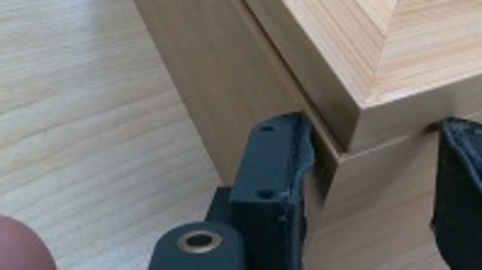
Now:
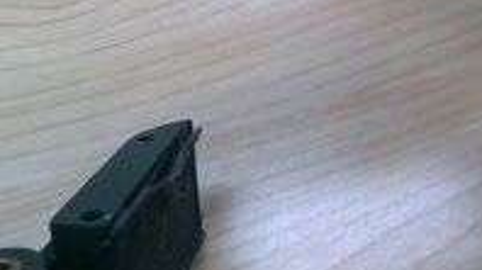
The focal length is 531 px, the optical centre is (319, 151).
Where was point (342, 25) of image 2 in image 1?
[103, 258]
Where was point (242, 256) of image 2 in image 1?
out of view
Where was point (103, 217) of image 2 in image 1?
on the gripper
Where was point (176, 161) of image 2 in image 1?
on the gripper
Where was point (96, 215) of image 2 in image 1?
on the gripper
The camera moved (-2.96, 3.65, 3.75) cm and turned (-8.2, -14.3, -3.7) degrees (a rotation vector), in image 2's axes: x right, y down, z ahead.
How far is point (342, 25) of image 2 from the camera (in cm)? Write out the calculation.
In image 1: (103, 258)
Lens distortion: small
With the camera's turn undone = (103, 258) rotated by (8.2, 14.3, 3.7) degrees = (245, 167)
Shift in y = 167 − 25 = 142 px
Pixels from centre = 167 − 151 = 16 px
Depth = (focal length × move down − pixels from centre × move ahead) / shift = (531 × 3.65 − 16 × 3.75) / 142 = (1938.15 − 60) / 142 = 1878.15 / 142 = 13.2 cm
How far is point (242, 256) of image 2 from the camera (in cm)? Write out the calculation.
In image 1: out of view, so can't triangulate
Estimated depth ≈ 10.4 cm
